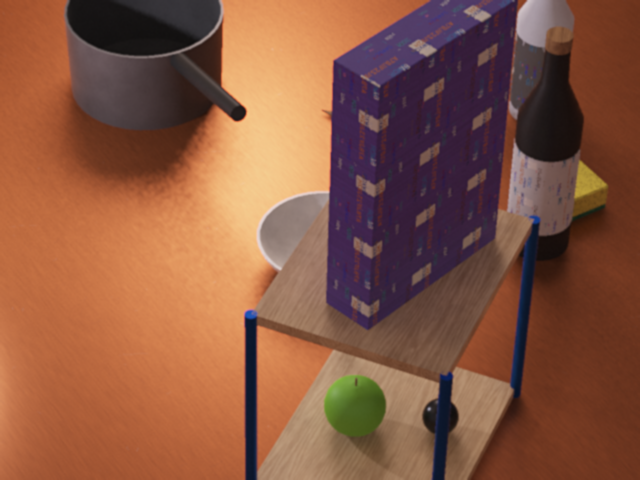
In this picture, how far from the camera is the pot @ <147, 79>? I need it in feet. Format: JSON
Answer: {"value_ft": 8.9}
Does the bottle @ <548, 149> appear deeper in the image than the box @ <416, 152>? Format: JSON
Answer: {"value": true}
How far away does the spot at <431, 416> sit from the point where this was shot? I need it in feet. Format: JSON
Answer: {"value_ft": 7.7}
